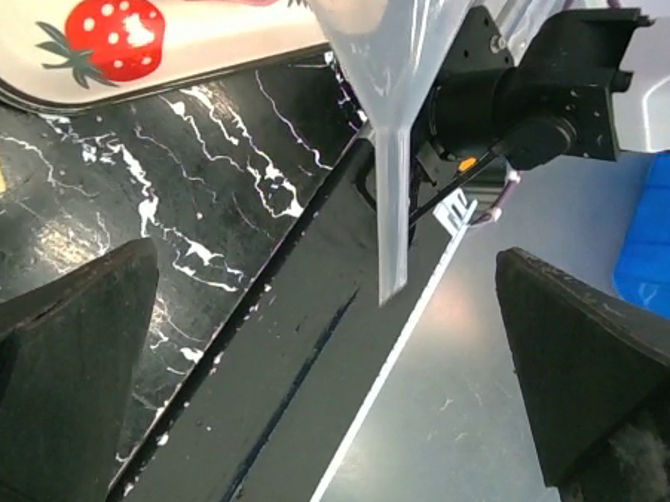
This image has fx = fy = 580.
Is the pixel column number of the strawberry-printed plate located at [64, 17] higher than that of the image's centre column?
no
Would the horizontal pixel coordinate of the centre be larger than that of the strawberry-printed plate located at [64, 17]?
yes
